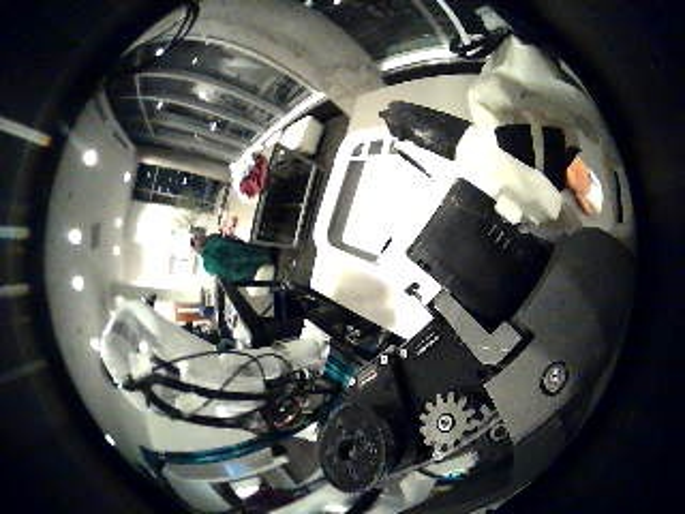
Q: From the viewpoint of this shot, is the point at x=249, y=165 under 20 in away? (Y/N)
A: N
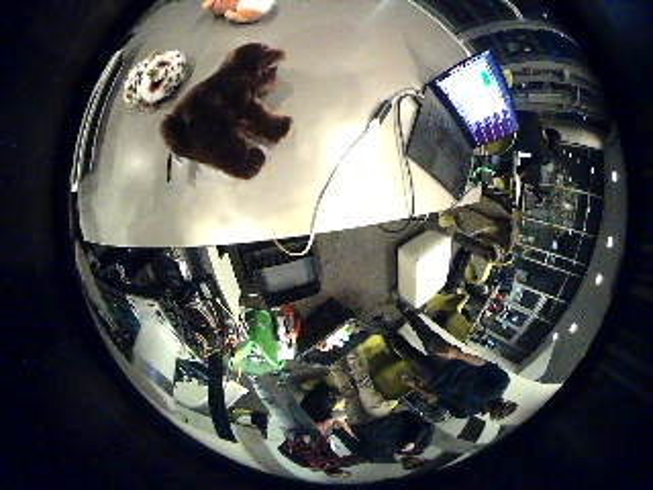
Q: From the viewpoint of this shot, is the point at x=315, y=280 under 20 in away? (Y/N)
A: N
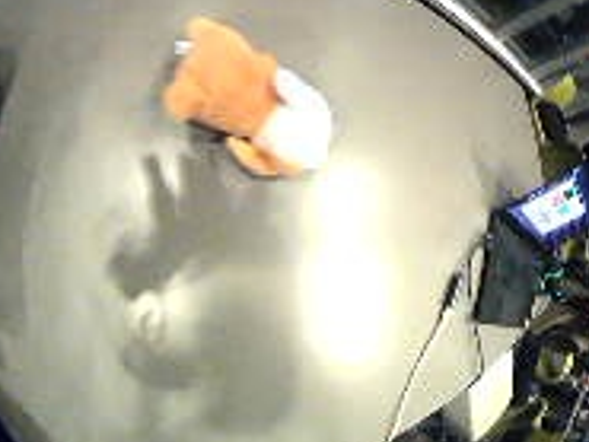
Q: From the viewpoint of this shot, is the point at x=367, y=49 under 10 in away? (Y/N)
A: N
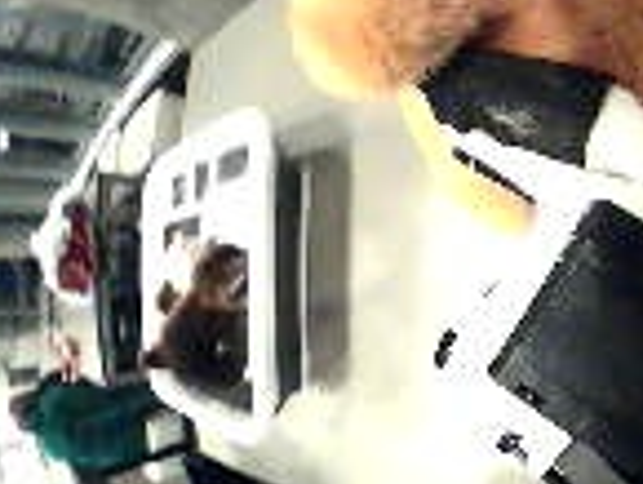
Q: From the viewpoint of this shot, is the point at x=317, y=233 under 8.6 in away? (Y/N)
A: N
